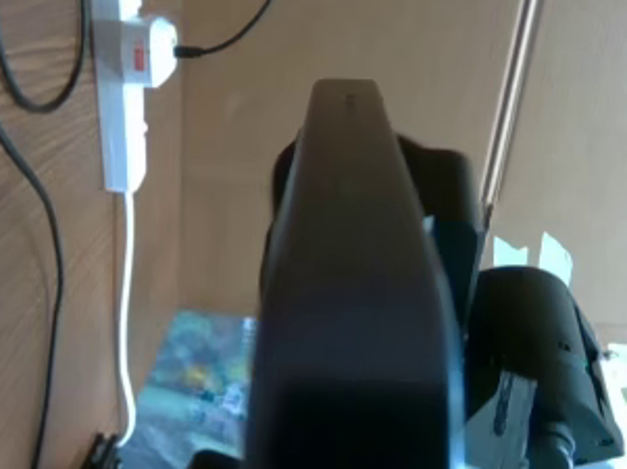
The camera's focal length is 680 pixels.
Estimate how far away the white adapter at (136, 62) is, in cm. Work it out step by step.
Real size ≈ 6.6 cm
Endpoints: (94, 66), (175, 59)
Size in the image = √((175 - 94)² + (66 - 59)²) = 81 px
Distance = focal length × real size / size in the image = 680 × 6.6 / 81 = 55.4 cm
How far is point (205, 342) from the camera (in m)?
1.101
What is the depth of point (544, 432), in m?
0.250
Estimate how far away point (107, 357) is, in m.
0.666
